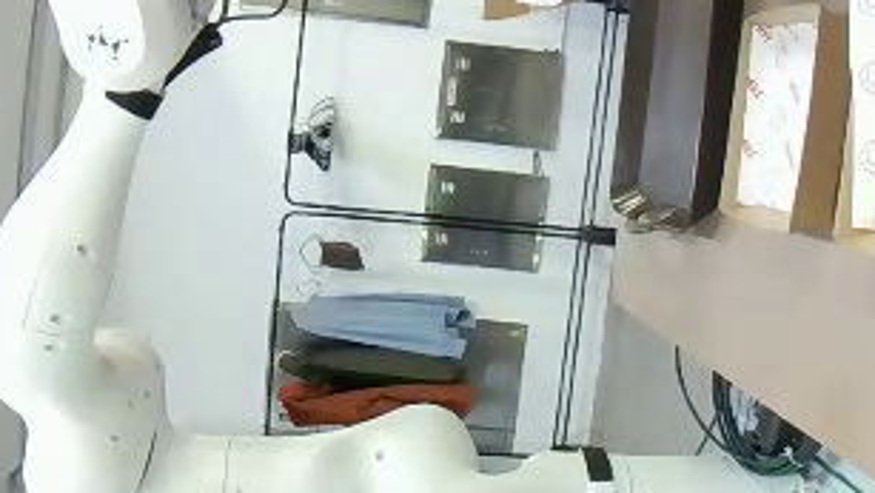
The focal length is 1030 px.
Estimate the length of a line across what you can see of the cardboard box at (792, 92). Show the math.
Real size ≈ 14.8 cm
Endpoints: (775, 228), (803, 8)
Apparent size = √((803 − 775)² + (228 − 8)²) = 222 px
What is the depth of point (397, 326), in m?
4.258
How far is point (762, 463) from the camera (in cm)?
97.8
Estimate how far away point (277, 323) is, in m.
4.221
